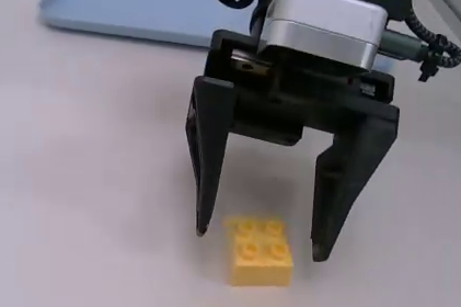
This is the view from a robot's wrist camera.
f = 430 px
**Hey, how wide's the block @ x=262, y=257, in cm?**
Approximately 3.3 centimeters.

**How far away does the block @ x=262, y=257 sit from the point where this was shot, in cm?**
About 23.4 centimeters from the camera.

